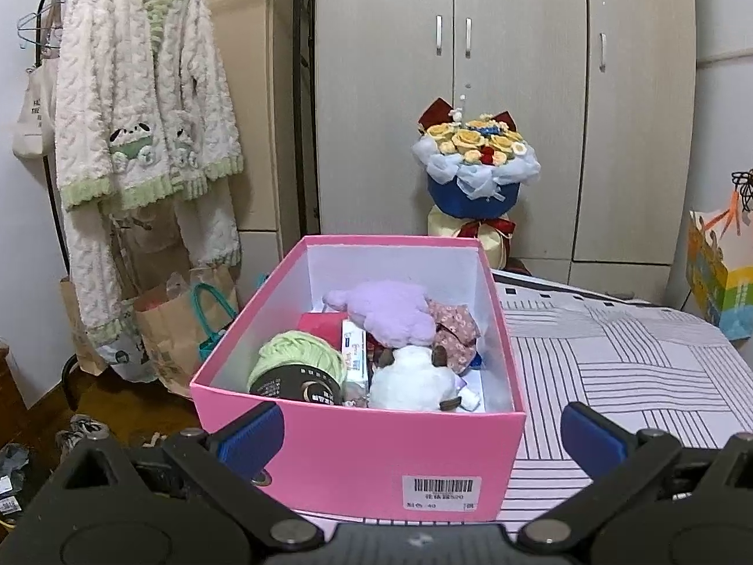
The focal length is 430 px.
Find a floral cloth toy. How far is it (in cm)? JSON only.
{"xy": [454, 327], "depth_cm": 41.9}
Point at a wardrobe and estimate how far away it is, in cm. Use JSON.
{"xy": [529, 63], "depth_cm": 94.8}
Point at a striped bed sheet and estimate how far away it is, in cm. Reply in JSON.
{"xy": [616, 364], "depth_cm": 45.5}
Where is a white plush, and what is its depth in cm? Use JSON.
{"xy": [413, 379], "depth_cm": 32.9}
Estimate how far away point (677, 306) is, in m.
1.143
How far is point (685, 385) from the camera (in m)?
0.420
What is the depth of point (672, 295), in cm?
118.3
